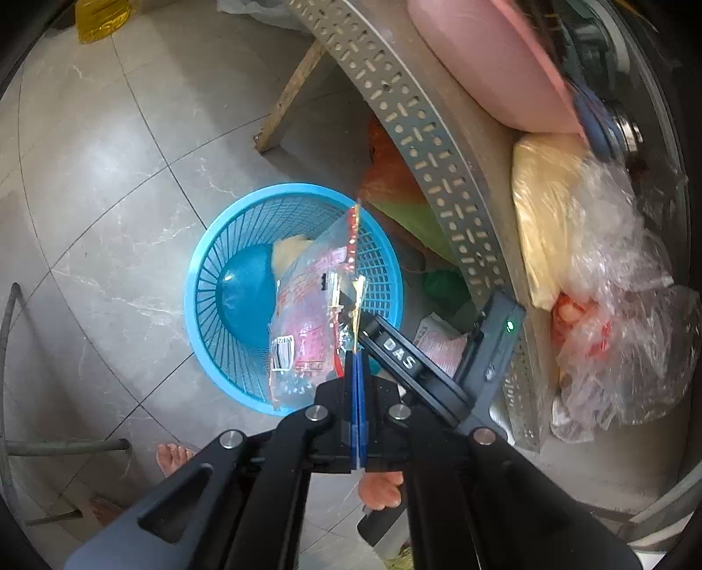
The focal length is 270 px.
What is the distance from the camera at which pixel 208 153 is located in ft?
1.294

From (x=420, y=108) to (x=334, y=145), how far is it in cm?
41.4

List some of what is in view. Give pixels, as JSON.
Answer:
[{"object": "grey tiled floor", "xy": [110, 184]}]

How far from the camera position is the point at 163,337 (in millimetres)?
374

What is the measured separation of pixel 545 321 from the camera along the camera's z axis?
0.263 meters

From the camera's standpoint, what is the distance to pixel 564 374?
300 mm

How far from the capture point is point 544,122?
0.154 m

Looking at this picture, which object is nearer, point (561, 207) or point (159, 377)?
point (561, 207)

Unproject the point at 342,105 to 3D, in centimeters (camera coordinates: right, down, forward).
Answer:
(-1.5, -45.1, 52.8)

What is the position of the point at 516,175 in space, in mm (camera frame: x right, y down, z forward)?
(157, -112, 199)

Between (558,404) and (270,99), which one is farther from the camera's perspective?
(270,99)

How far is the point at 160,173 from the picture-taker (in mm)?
353

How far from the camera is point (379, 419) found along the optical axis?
81 millimetres

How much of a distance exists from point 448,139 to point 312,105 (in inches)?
18.34

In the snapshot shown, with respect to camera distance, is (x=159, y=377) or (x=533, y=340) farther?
(x=159, y=377)

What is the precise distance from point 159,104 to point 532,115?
1.957 ft

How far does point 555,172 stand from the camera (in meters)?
0.181

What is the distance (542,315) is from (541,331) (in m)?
0.020
